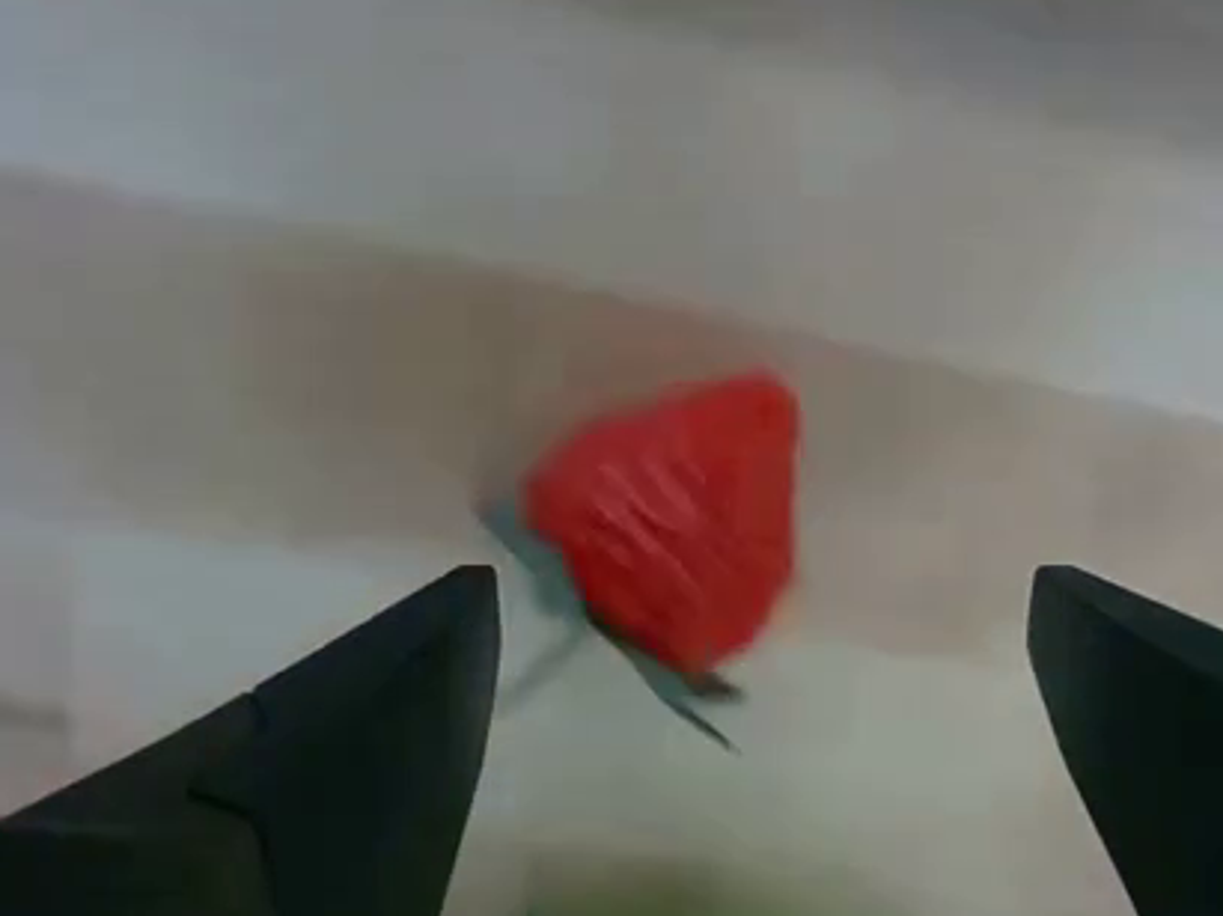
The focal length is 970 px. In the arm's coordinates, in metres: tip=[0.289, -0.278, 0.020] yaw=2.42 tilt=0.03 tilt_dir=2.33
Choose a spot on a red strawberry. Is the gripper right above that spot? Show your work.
Red strawberry: at (671, 518)
Going straight down, the gripper lands at: (795, 609)
Gap right in the image ~ -0.013 m
Gap up in the image ~ 0.014 m
Image right, in the arm's axes = (cos(yaw), sin(yaw)) = (cos(2.42), sin(2.42)) = (-0.751, 0.661)
Image up, in the arm's axes = (-sin(yaw), cos(yaw)) = (-0.661, -0.751)
Move = gap right * image right + gap up * image up = -0.013 * (-0.751, 0.661) + 0.014 * (-0.661, -0.751) = (0.001, -0.019) m
Target = tip + move = (0.289, -0.278) + (0.001, -0.019) = (0.290, -0.297) m
Length of the move = sqrt(0.001**2 + (-0.019)**2) = 0.019 m
Lined up (within 0.02 m)? 0.019 < 0.02, so yes
